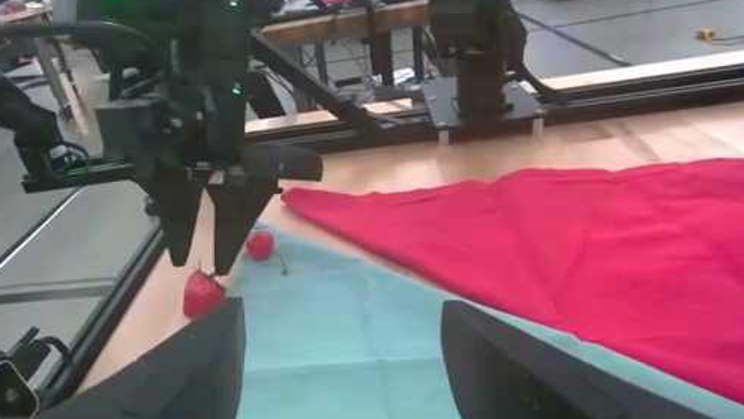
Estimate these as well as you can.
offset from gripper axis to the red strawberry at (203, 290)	left 8.7 cm / down 10.8 cm
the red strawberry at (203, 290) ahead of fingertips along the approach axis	24.0 cm
